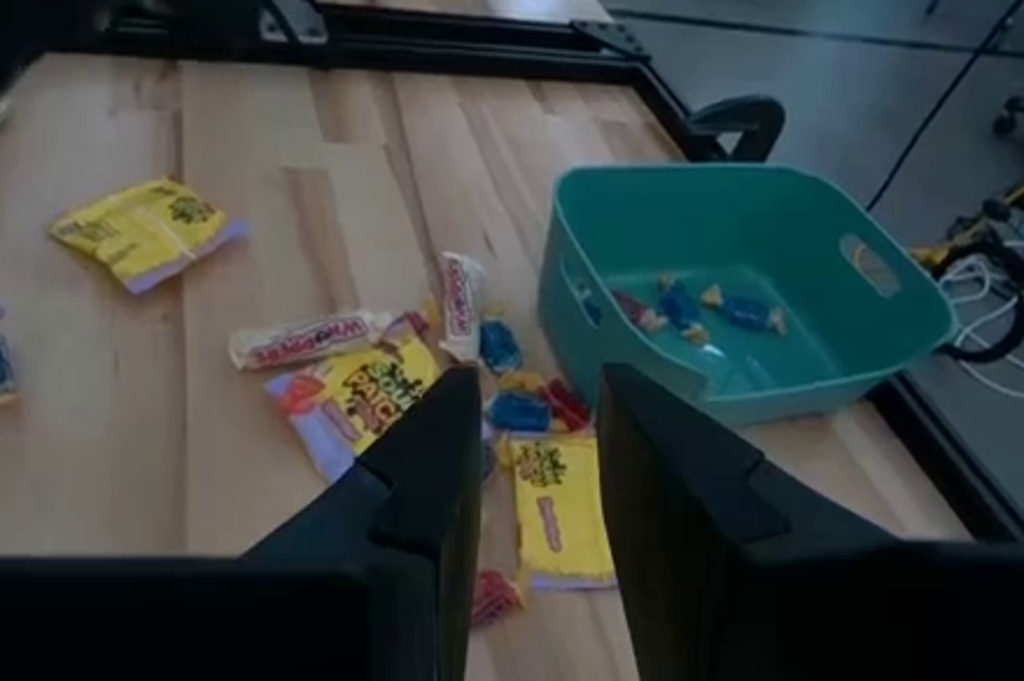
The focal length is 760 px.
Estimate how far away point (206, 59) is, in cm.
56.6
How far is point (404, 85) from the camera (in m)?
0.602
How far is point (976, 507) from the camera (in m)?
0.394
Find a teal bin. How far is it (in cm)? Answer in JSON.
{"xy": [738, 250], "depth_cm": 50.3}
